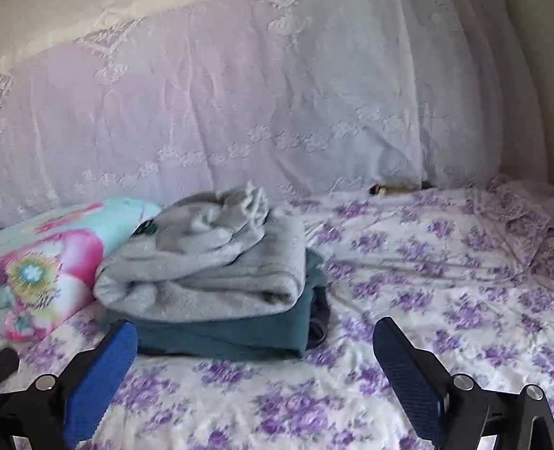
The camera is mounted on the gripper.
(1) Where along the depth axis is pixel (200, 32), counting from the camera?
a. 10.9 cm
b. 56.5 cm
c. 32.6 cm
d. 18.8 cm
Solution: b
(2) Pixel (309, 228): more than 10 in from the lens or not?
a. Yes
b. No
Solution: a
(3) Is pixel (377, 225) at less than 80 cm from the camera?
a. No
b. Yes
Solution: b
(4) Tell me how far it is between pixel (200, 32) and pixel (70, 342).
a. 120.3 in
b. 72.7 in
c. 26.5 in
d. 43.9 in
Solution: c
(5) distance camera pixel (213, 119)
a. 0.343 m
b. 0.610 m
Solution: b
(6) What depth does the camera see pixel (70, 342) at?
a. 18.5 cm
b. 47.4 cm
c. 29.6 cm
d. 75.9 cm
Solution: c
